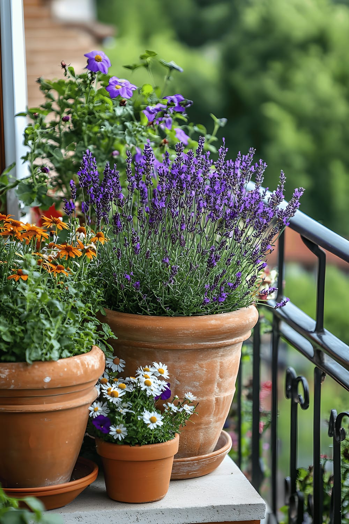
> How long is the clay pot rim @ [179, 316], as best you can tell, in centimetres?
Maybe 29.2 centimetres.
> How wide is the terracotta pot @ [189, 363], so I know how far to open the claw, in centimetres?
roughly 29.7 centimetres
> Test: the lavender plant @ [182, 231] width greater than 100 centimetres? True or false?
False
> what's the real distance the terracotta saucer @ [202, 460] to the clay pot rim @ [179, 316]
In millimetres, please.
Estimated: 286 millimetres.
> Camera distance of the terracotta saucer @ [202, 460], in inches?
60.1 inches or so.
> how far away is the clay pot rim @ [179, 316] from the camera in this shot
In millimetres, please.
Close to 1488 millimetres.
